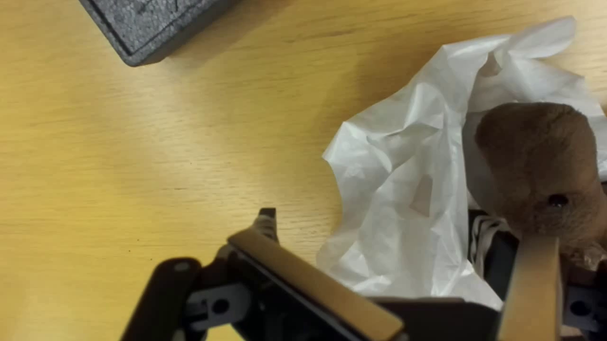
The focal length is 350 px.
- the point at (471, 309) camera distance: 3.6 inches
- the point at (37, 47) distance from the point at (538, 32): 12.0 inches
- camera-to-point at (122, 100) distance: 9.8 inches
- distant one of the point at (252, 16), the point at (37, 47): the point at (37, 47)
- the point at (236, 47) observed depth: 8.4 inches
- range to the point at (538, 32): 6.1 inches
- the point at (46, 304) z-depth: 15.7 inches
